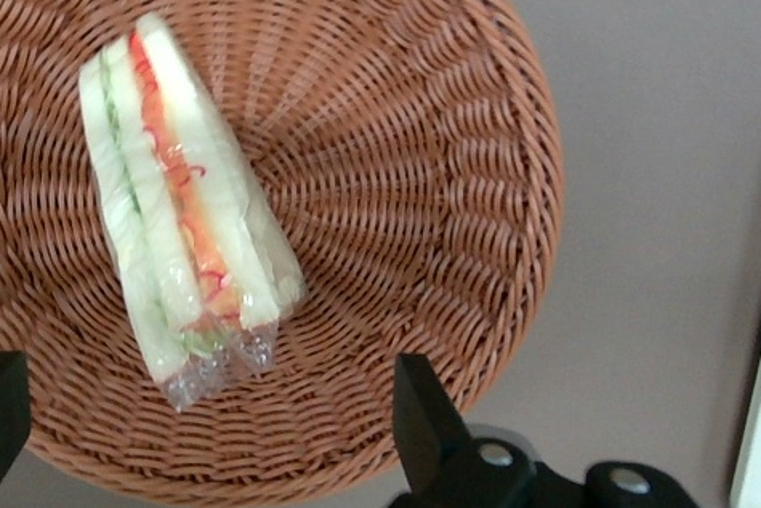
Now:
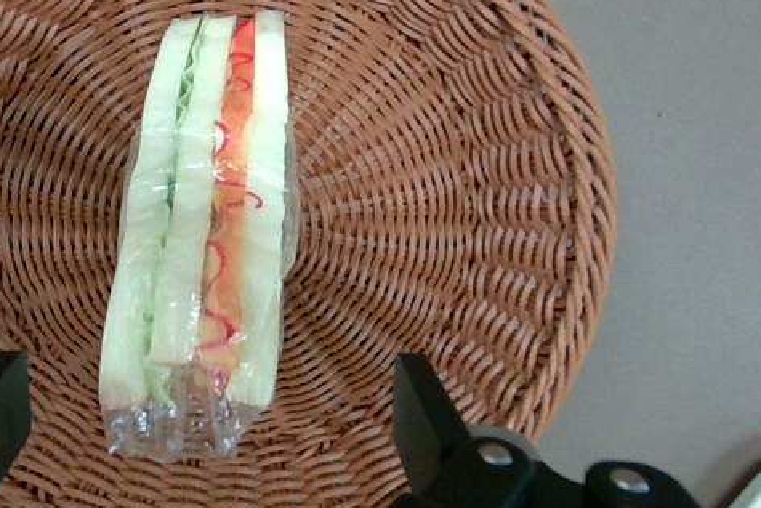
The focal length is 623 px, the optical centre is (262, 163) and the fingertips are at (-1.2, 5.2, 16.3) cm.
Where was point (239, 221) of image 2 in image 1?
[192, 195]
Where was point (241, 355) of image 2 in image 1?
[237, 292]
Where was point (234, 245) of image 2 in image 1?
[196, 214]
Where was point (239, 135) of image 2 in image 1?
[163, 125]
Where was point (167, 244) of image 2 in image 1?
[147, 239]
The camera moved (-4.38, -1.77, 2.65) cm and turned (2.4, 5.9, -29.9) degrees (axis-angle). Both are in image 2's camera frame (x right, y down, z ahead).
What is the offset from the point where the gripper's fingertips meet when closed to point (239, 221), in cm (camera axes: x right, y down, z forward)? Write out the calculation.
In image 1: (192, 195)
Lens distortion: small
Corrected for the turn = (192, 195) rotated by (-2.4, -5.9, 29.9) degrees = (115, 164)
Disparity in x = 115 − 239 = -124 px
Pixels from centre = 115 − 262 = -147 px
Depth = (focal length × move right − pixels from centre × move ahead) / disparity = (623 × (-4.38) − (-147) × 2.65) / (-124) = (-2728.74 − (-389.55)) / (-124) = -2339.19 / (-124) = 18.9 cm
Right of the camera = (x − centre x) × depth / focal length = (239 − 262) × 18.9 / 623 = -0.7 cm
Down from the camera = (y − centre y) × depth / focal length = (221 − 163) × 18.9 / 623 = 1.8 cm
Offset = (right, down, depth) − fingertips = (-0.7, 1.8, 18.9) − (-1.2, 5.2, 16.3) = (0.5, -3.4, 2.6) cm
Between the fingers? no
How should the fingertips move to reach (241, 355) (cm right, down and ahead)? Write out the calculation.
In image 1: (237, 292)
Lens distortion: small
Corrected for the turn = (237, 292) rotated by (-2.4, -5.9, 29.9) degrees = (105, 273)
Disparity in x = 105 − 241 = -136 px
Pixels from centre = 105 − 262 = -157 px
Depth = (focal length × move right − pixels from centre × move ahead) / disparity = (623 × (-4.38) − (-157) × 2.65) / (-136) = (-2728.74 − (-416.05)) / (-136) = -2312.69 / (-136) = 17.0 cm
Right of the camera = (x − centre x) × depth / focal length = (241 − 262) × 17.0 / 623 = -0.6 cm
Down from the camera = (y − centre y) × depth / focal length = (355 − 163) × 17.0 / 623 = 5.2 cm
Offset = (right, down, depth) − fingertips = (-0.6, 5.2, 17.0) − (-1.2, 5.2, 16.3) = (0.6, 0.0, 0.7) cm
Between the fingers? maybe
